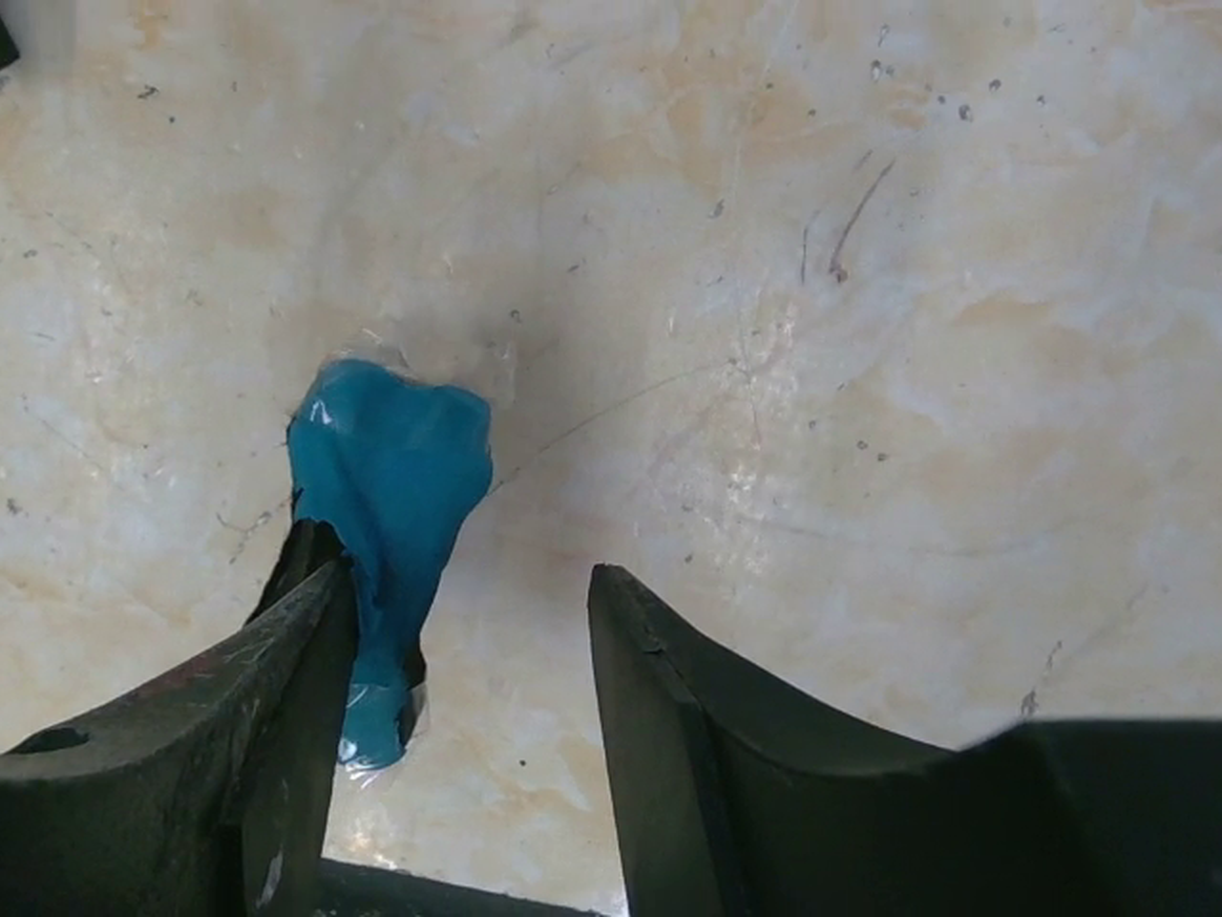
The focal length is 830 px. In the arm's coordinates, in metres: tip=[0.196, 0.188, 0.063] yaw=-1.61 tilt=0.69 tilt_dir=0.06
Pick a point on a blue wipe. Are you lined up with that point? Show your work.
Blue wipe: at (390, 467)
Going straight down, the gripper lands at: (499, 504)
Offset right in the picture ≈ -0.015 m
Offset up in the picture ≈ 0.020 m
Picture right, in the arm's axes = (cos(yaw), sin(yaw)) = (cos(-1.61), sin(-1.61)) = (-0.039, -0.999)
Picture up, in the arm's axes = (-sin(yaw), cos(yaw)) = (0.999, -0.039)
Move = offset right × picture right + offset up × picture up = -0.015 × (-0.039, -0.999) + 0.020 × (0.999, -0.039) = (0.021, 0.014) m
Target = tip + move = (0.196, 0.188) + (0.021, 0.014) = (0.217, 0.202) m
Length of the move = √(0.021² + 0.014²) = 0.025 m
Lined up (within 0.02 m)? 0.025 ≥ 0.02, so no
